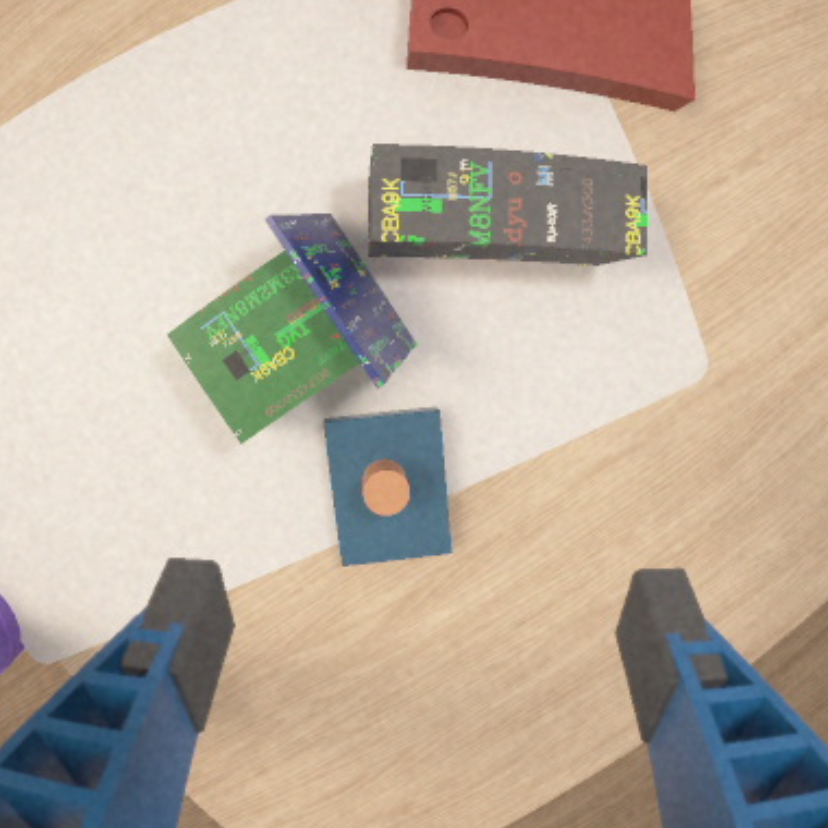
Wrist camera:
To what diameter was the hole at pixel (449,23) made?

3 centimetres

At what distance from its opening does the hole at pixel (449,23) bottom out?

1 centimetre

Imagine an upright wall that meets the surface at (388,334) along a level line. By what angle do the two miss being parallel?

18°

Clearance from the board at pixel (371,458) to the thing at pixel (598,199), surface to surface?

11 centimetres

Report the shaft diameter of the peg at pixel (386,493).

3 centimetres

